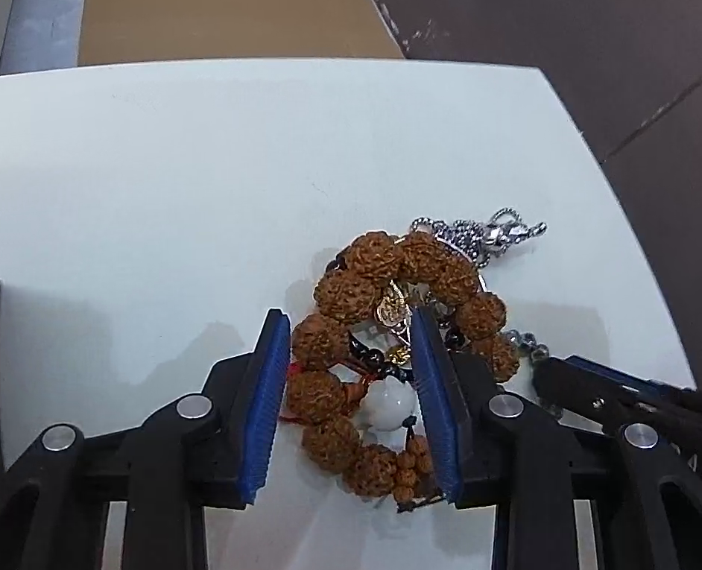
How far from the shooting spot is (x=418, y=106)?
0.23m

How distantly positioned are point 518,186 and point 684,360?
0.17 meters

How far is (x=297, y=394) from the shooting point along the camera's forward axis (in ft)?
0.48

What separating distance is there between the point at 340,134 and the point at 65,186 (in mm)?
122

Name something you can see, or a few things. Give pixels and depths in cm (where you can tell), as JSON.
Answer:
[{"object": "white table", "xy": [168, 174], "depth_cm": 16.2}, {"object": "white stone", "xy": [388, 402], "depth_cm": 14.8}, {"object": "brown rough-bead bracelet", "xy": [346, 293]}, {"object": "gold charm", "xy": [393, 305], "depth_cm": 15.8}]

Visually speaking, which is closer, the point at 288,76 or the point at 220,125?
the point at 220,125

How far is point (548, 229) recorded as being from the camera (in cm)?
23.8

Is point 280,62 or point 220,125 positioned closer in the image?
point 220,125

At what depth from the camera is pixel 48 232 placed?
5.33 inches

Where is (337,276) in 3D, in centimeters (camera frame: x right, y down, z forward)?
(-0.4, -0.3, 15.4)

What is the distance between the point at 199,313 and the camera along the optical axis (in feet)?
0.50

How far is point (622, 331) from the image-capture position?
0.23 metres

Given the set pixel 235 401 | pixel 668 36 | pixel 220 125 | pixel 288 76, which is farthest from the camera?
pixel 668 36

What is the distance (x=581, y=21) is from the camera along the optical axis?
0.56 meters

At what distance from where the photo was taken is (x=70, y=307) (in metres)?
0.13

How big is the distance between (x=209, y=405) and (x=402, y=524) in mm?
110

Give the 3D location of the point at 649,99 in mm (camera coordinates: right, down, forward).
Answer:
(432, -245, 516)

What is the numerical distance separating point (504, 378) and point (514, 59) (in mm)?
720
